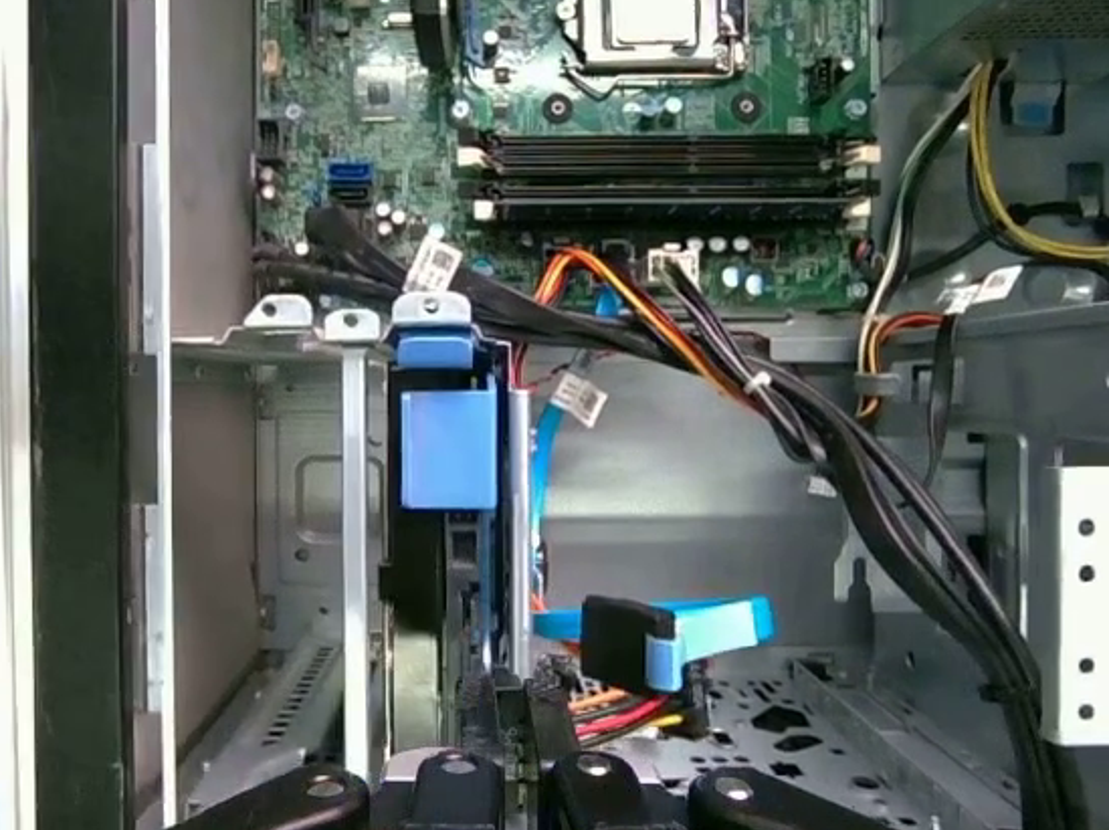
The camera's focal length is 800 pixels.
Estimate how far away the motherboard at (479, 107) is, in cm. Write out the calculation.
Actual size ~ 24.4 cm
Endpoints: (259, 107), (871, 107)
Size in pixels = 871 - 259 = 612 px
Distance from the camera = focal length * actual size / size in pixels = 800 * 24.4 / 612 = 31.9 cm
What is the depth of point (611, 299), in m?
0.28
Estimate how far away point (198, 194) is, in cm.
25.1
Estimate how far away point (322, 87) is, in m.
0.32
